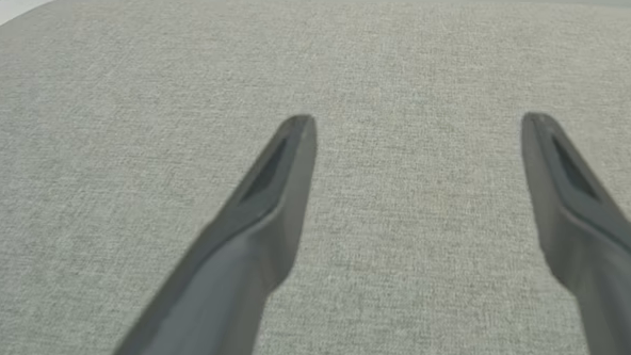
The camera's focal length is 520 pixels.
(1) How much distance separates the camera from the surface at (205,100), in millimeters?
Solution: 304 millimeters
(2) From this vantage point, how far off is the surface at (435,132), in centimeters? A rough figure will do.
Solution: 26 centimeters
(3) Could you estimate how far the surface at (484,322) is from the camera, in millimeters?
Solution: 195 millimeters
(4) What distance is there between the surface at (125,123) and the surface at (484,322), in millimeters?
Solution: 212 millimeters
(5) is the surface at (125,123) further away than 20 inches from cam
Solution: Nope
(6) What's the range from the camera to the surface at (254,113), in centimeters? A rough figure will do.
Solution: 29 centimeters
